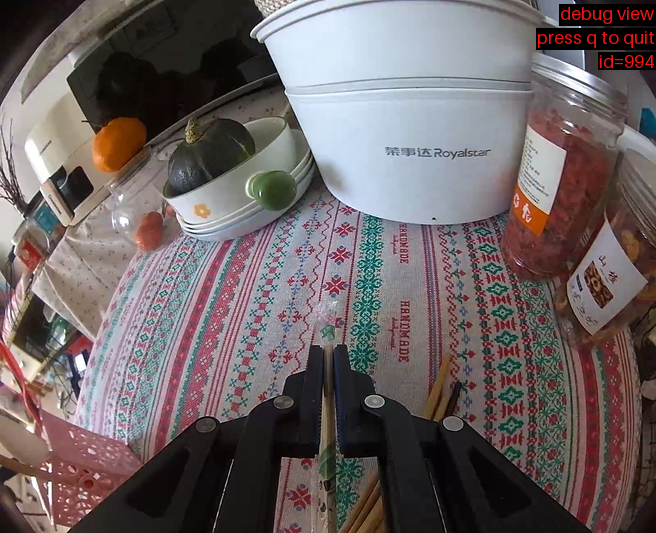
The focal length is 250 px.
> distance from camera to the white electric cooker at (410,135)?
Approx. 0.117 m
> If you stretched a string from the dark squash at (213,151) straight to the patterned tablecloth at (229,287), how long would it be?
Approx. 0.128 m
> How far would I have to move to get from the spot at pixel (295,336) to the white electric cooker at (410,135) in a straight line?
Approx. 0.141 m
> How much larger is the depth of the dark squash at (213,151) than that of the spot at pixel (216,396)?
Approx. 0.040 m
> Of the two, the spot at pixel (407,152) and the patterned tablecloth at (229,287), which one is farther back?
The patterned tablecloth at (229,287)
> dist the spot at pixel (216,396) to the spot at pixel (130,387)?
Approx. 0.115 m
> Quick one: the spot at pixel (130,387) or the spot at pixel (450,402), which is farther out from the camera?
The spot at pixel (130,387)
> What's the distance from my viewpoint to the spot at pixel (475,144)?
Approx. 0.111 m
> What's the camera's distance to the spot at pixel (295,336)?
Approx. 0.162 m
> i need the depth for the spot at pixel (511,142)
Approx. 0.104 m
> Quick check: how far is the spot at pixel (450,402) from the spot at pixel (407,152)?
Approx. 0.141 m
